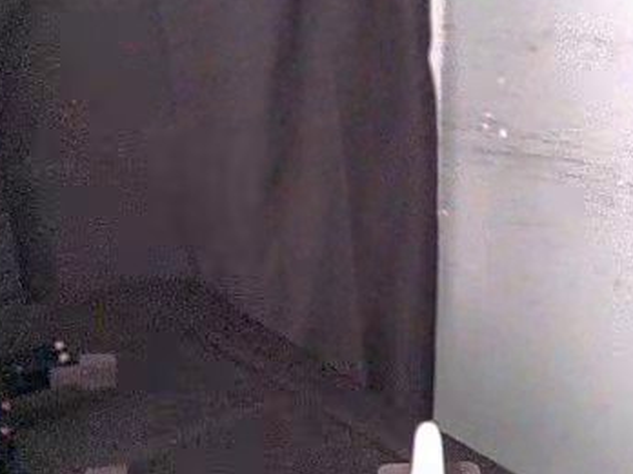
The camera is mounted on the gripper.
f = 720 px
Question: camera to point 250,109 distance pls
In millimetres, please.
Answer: Roughly 851 mm

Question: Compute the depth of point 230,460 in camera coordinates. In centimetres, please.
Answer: Roughly 53 cm

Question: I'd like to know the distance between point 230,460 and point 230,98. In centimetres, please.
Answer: Roughly 45 cm

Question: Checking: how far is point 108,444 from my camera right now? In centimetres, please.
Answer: Roughly 56 cm

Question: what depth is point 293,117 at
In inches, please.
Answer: Roughly 34 in

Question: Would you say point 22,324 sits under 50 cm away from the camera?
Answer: Nope

